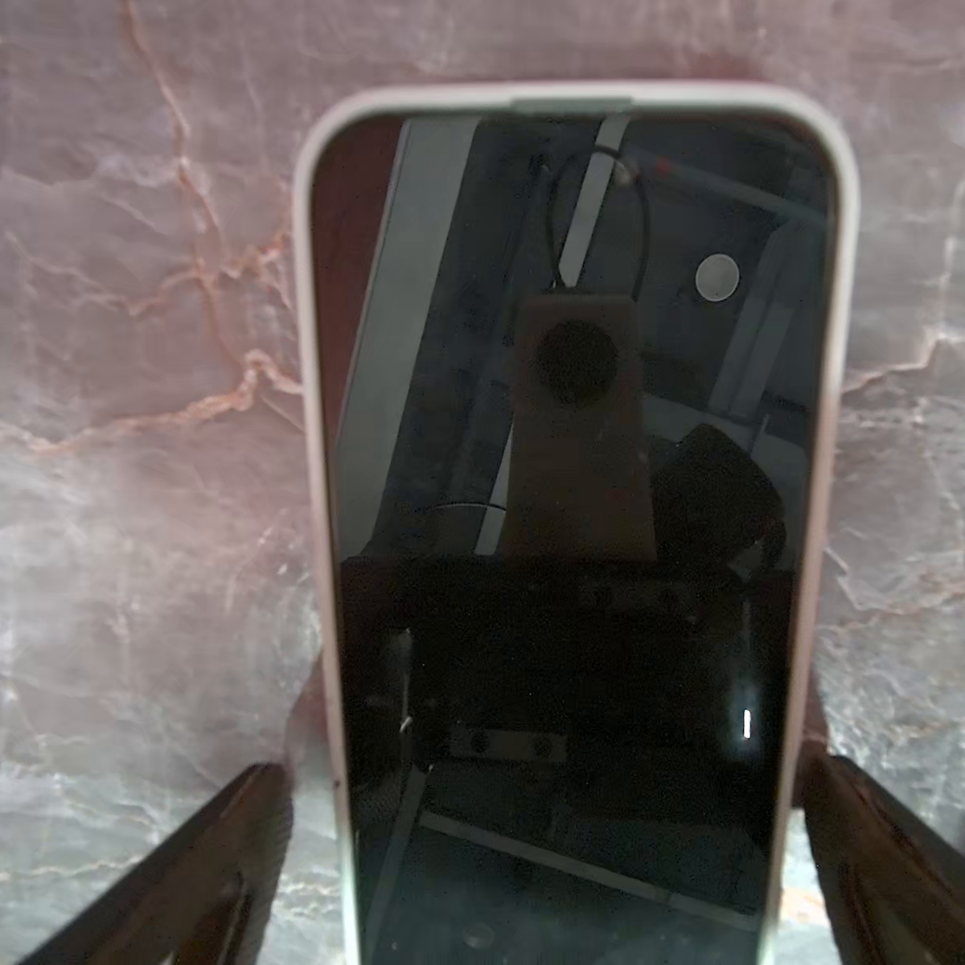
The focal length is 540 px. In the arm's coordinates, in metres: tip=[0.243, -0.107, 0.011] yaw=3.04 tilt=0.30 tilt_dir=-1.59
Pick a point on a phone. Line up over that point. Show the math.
Phone: pixel (577, 256)
Going straight down, the gripper lands at: (548, 784)
Error right in the picture ≈ 0.005 m
Error up in the picture ≈ 0.081 m
Picture right, in the arm's axes = (cos(yaw), sin(yaw)) = (cos(3.04), sin(3.04)) = (-0.995, 0.101)
Picture up, in the arm's axes = (-sin(yaw), cos(yaw)) = (-0.101, -0.995)
Move = error right × picture right + error up × picture up = 0.005 × (-0.995, 0.101) + 0.081 × (-0.101, -0.995) = (-0.013, -0.080) m
New position = tip + move = (0.243, -0.107) + (-0.013, -0.080) = (0.230, -0.187) m
Length of the move = √((-0.013)² + (-0.080)²) = 0.081 m
Lined up before the move (within 0.02 m)? 0.081 ≥ 0.02, so no
